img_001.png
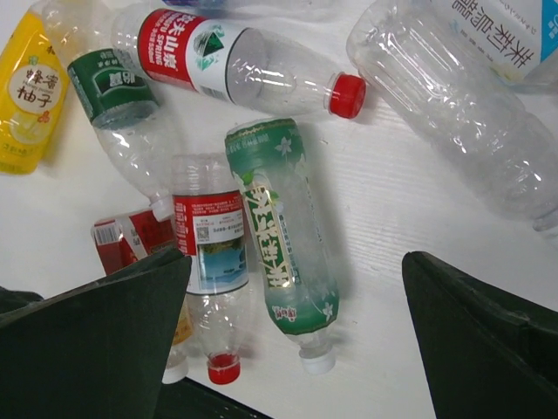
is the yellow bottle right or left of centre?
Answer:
left
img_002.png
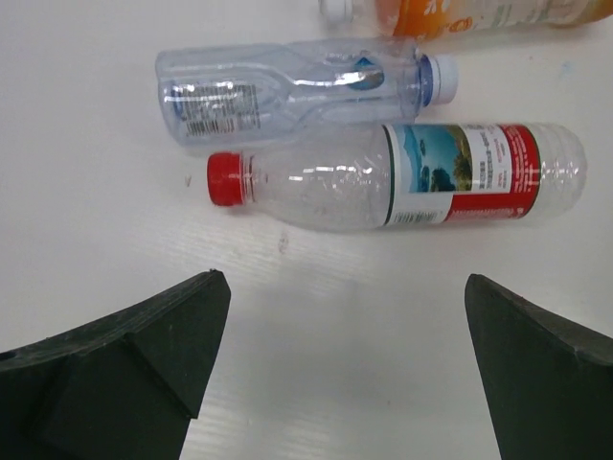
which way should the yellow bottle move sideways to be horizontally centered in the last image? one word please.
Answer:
left
